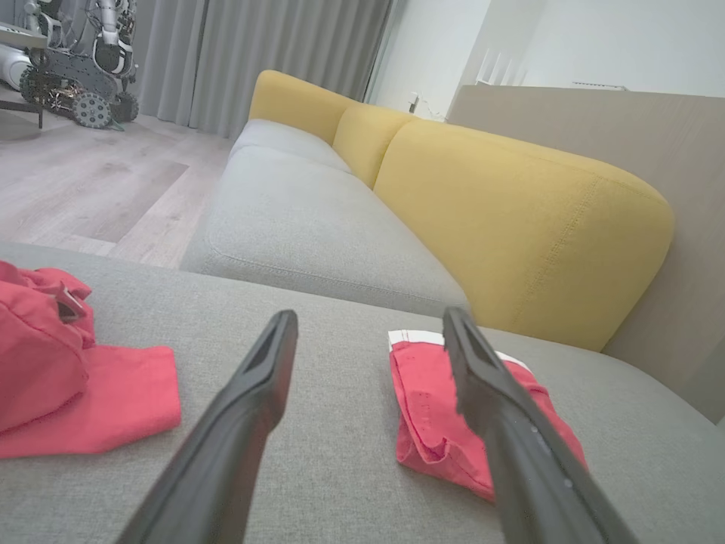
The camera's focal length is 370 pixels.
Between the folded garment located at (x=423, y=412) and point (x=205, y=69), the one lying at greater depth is point (x=205, y=69).
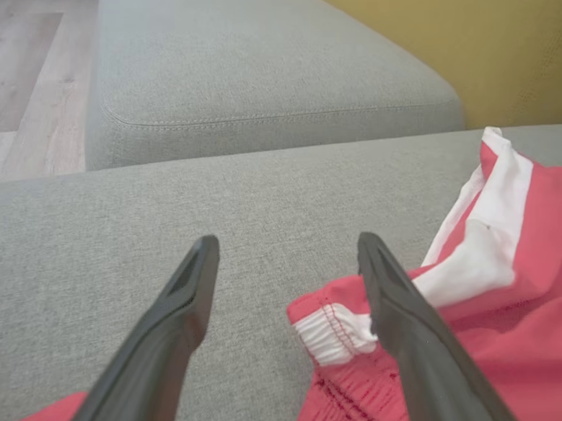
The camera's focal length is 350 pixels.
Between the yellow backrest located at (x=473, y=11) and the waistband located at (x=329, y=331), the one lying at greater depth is the yellow backrest.
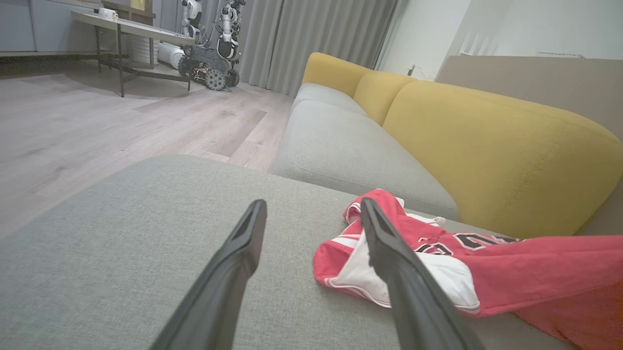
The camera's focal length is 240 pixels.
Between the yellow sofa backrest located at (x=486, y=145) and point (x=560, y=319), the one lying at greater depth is the yellow sofa backrest located at (x=486, y=145).
